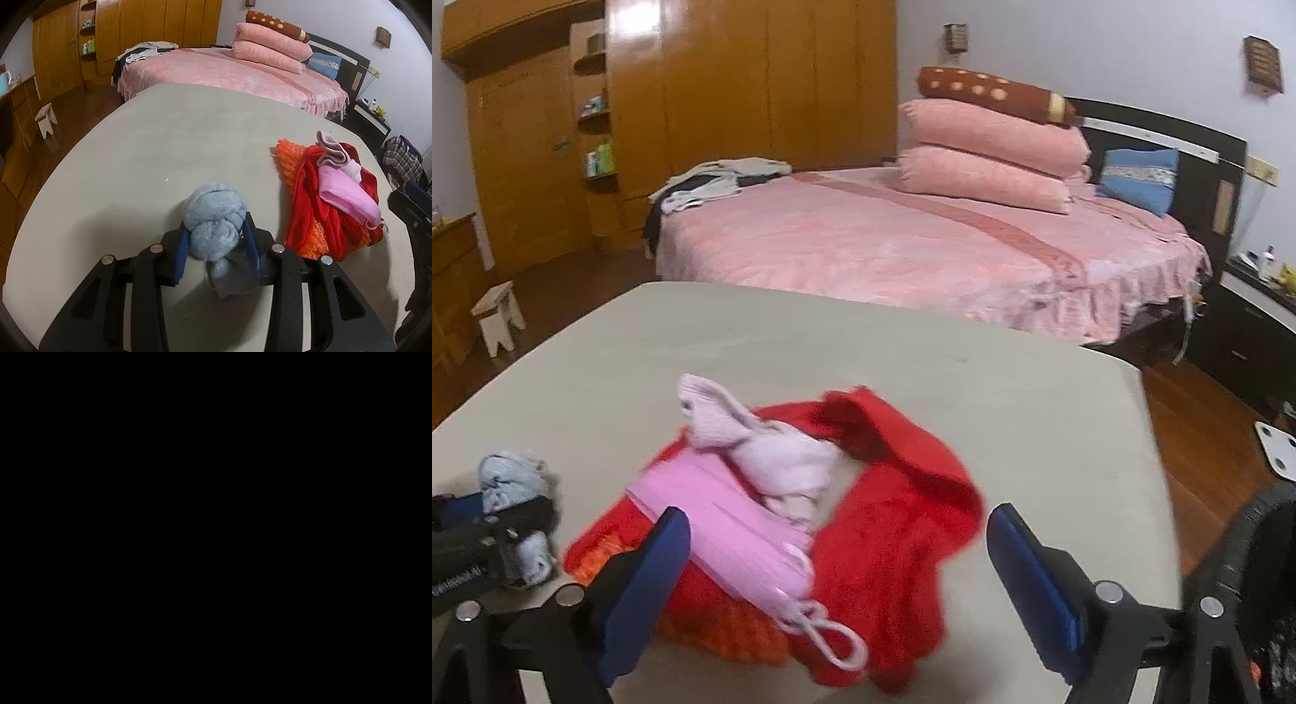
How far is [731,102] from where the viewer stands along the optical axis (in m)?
2.525

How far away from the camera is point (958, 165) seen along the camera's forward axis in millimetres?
1223

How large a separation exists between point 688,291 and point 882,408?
344mm

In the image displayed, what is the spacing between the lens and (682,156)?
2.543 metres

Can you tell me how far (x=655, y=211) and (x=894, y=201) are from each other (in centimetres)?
98.7

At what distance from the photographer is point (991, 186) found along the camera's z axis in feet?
3.987

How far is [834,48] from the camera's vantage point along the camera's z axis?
267.4 centimetres

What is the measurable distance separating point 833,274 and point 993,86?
3.317 feet

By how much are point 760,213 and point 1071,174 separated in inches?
39.98

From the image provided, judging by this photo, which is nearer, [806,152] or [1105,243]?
[1105,243]

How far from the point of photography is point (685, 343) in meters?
0.341

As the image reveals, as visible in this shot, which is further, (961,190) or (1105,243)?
(961,190)

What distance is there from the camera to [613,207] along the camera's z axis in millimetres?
2554

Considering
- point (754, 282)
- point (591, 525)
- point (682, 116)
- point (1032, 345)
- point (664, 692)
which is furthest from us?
point (682, 116)

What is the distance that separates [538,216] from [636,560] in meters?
3.743

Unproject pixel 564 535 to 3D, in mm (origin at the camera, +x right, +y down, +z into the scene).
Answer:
(-165, 97, 163)

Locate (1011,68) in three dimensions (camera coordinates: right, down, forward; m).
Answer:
(0.984, -1.889, 2.091)

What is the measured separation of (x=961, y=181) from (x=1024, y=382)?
1123 mm

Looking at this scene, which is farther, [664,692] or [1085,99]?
[1085,99]

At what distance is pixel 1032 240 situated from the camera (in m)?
0.891

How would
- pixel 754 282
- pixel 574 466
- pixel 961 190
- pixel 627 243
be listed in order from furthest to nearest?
pixel 627 243
pixel 961 190
pixel 754 282
pixel 574 466

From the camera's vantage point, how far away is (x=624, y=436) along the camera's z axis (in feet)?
0.775

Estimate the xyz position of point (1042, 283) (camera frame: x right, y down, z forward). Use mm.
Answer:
(353, -141, 750)
